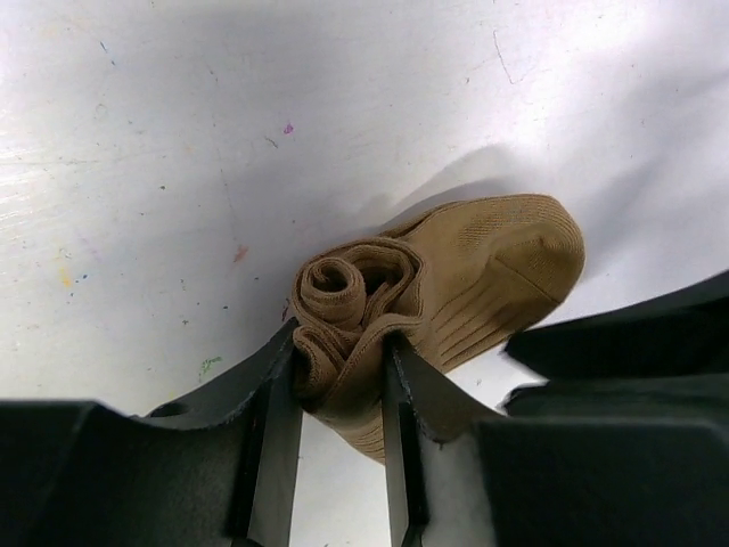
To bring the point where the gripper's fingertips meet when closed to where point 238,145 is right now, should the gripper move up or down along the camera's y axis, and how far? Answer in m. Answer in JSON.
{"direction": "up", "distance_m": 0.056}

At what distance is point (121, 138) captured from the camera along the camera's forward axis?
0.373ft

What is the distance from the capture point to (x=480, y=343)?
190 millimetres

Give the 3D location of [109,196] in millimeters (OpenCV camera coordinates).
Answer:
(-67, -21, 117)

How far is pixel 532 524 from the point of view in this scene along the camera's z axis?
0.029m

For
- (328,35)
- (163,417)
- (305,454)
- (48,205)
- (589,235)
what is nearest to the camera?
(163,417)

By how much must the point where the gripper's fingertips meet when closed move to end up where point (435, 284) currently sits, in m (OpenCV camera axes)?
(0.034, -0.015, 0.020)

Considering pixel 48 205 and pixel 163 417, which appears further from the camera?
pixel 48 205

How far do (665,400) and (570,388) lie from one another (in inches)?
1.07

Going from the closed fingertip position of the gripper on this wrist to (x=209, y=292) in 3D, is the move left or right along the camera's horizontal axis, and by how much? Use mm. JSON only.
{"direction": "left", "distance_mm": 42}

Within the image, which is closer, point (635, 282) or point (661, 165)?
point (661, 165)

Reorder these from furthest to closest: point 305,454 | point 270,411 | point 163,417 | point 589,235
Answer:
point 589,235, point 305,454, point 270,411, point 163,417

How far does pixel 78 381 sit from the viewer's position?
0.129 metres

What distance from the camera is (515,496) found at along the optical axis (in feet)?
0.100

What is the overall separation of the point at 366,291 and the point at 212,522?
9.6cm

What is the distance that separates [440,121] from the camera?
163mm

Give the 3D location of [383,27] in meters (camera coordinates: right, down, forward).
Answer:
(0.007, -0.078, 0.140)

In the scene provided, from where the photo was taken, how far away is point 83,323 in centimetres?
12.4

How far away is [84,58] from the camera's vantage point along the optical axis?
0.104 meters

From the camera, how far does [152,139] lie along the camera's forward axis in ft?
0.385

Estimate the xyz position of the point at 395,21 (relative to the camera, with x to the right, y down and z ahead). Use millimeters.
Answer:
(11, -81, 141)

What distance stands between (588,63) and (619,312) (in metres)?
0.110

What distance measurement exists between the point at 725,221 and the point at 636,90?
0.178 metres

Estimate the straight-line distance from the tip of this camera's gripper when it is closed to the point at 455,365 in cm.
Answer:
6.4

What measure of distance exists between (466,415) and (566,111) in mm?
172

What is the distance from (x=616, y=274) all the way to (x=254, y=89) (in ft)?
0.783

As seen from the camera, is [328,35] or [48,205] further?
[328,35]
